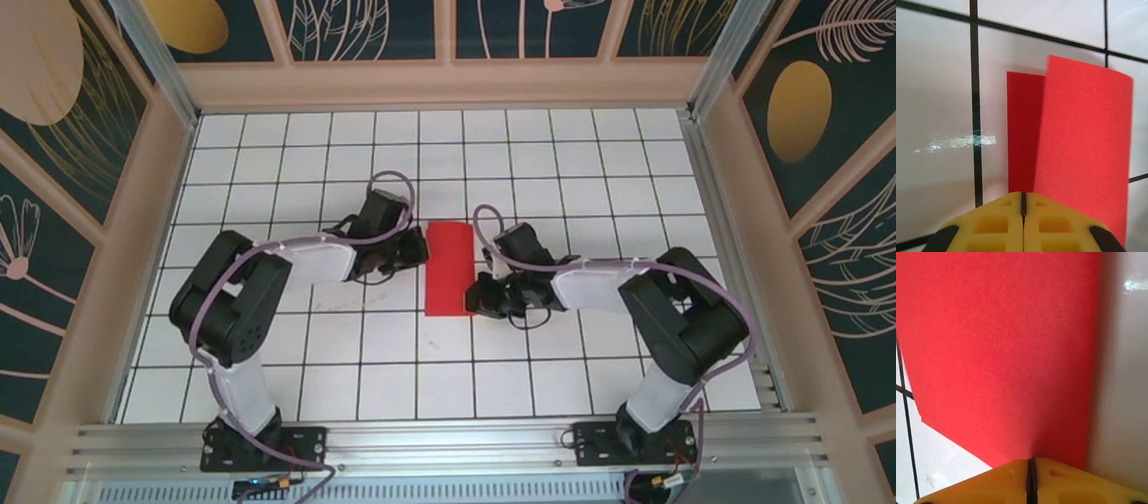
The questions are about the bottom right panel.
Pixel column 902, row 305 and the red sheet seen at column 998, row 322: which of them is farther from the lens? Pixel column 902, row 305.
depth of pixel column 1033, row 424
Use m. Around 0.092 m.
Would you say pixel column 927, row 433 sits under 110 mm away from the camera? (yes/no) No.
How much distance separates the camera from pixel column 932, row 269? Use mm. Around 104 mm.
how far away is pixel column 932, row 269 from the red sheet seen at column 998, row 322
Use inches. Around 1.5 in.
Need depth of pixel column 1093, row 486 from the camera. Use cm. Around 7.1 cm.
